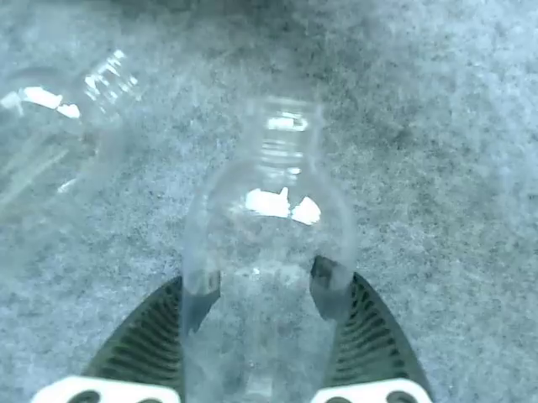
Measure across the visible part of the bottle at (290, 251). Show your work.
Actual size: about 6.3 cm
Endpoints: (185, 248), (353, 253)
Size in pixels = sqrt((353 - 185)^2 + (253 - 248)^2) = 168 px
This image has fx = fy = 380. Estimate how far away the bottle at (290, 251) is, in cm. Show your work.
Depth = focal length * actual size / size in pixels = 380 * 6.3 / 168 = 14.2 cm
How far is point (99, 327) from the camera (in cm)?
13.0
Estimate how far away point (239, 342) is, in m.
0.13
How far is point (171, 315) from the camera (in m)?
0.10
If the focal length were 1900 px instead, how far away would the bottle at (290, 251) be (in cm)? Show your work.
Depth = focal length * actual size / size in pixels = 1900 * 6.3 / 168 = 71.2 cm
